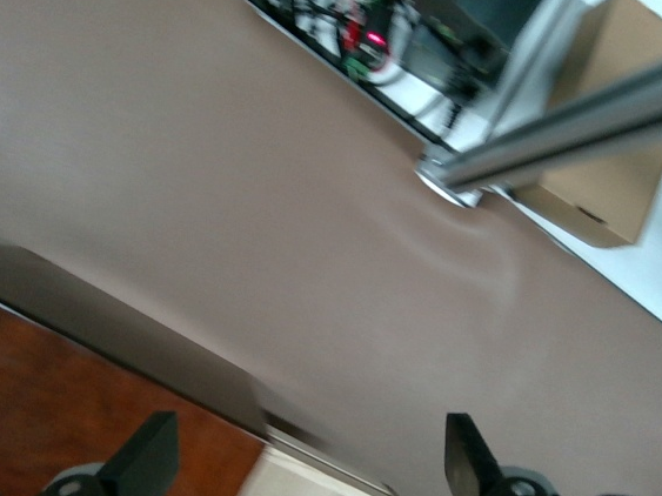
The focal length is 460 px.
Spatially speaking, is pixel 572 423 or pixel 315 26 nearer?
pixel 315 26

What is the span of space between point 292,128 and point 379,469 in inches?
16.39

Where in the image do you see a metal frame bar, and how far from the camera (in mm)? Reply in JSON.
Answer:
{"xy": [572, 125], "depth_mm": 307}

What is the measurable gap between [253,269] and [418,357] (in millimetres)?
229

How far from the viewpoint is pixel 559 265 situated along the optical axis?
61.5 cm

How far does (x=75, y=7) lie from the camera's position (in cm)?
47.3

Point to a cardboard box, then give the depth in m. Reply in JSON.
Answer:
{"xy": [614, 192], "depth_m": 0.539}

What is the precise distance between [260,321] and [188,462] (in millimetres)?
229

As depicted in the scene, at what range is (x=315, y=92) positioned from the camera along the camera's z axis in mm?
535

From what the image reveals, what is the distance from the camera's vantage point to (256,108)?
0.517 metres

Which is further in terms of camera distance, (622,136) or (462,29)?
(462,29)

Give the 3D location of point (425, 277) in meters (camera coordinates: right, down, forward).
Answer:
(0.117, 0.037, 0.562)

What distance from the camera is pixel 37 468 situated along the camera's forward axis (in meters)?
0.263

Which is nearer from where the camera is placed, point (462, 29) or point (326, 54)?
point (462, 29)

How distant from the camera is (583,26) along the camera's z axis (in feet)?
1.989

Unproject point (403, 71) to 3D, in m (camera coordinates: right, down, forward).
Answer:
(0.090, -0.217, 0.566)

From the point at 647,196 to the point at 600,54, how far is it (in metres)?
0.182

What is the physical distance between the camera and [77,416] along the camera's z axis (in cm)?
26.9

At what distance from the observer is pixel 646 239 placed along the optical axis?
2.139ft
